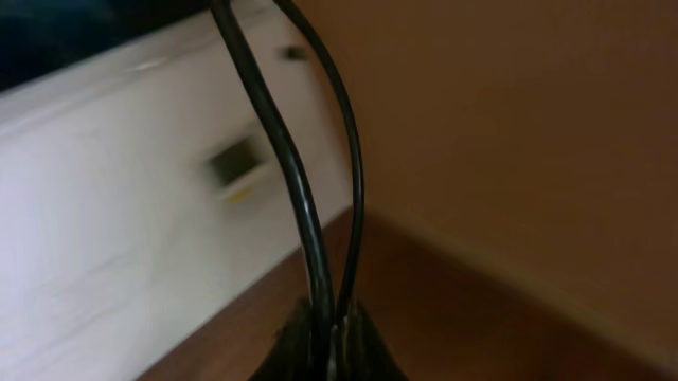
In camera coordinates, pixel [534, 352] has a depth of 15.9 inches.
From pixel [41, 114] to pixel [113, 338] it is 12.3 inches.
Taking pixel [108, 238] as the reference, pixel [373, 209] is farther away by 8.6 inches.
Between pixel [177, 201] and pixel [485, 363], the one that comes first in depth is pixel [485, 363].
